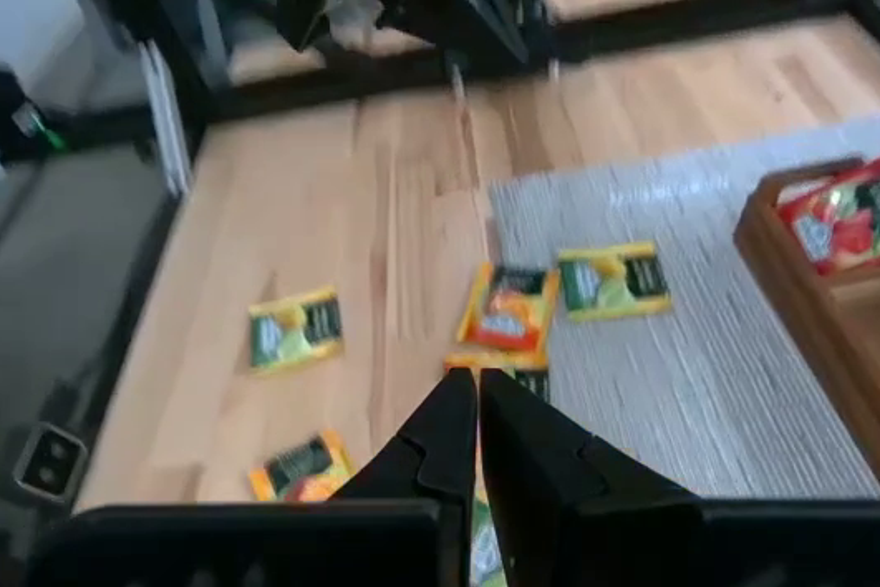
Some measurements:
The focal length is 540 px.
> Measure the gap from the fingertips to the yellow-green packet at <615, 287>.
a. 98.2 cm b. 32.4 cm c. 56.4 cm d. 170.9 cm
b
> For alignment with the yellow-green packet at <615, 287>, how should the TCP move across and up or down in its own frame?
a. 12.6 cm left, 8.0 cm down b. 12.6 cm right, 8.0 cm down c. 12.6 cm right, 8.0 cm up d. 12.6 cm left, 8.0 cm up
b
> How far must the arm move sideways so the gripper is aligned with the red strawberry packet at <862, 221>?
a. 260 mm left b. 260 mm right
b
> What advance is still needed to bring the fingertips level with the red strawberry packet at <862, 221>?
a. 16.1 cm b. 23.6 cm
b
